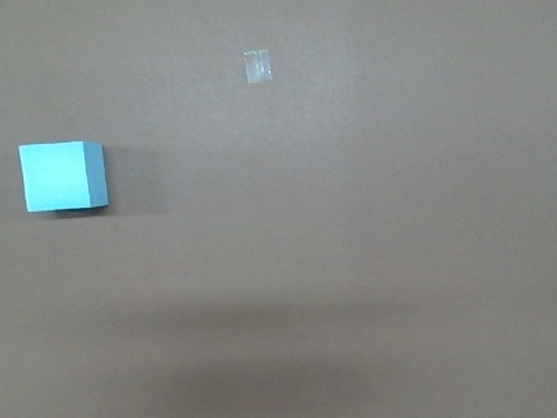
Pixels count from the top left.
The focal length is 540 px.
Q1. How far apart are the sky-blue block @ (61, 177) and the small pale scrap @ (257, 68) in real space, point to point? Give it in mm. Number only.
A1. 215

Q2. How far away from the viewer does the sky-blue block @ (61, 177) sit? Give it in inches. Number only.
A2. 19.5

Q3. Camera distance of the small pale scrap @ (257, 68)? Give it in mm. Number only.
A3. 522

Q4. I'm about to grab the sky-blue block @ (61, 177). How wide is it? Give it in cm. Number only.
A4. 7.7

